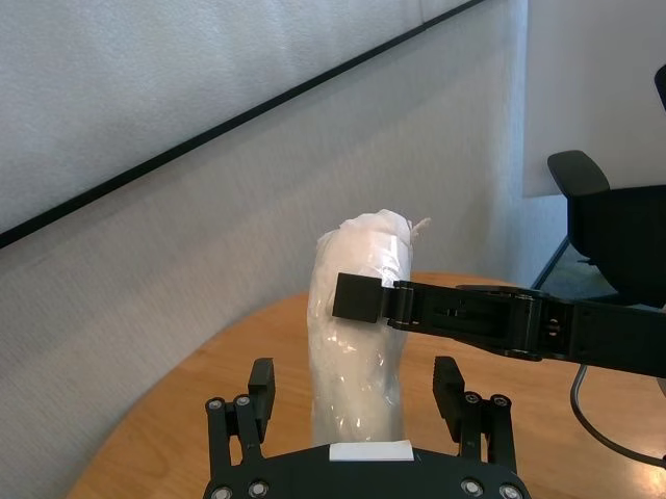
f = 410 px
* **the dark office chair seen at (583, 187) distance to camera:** 90.9 cm
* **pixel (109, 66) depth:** 38.9 cm
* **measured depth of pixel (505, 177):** 111.5 cm
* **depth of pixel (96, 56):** 38.0 cm
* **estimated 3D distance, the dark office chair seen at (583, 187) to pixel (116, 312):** 95.3 cm
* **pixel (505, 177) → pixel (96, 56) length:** 101.8 cm
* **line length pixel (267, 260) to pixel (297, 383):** 20.8 cm
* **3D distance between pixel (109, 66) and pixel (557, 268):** 165.5 cm
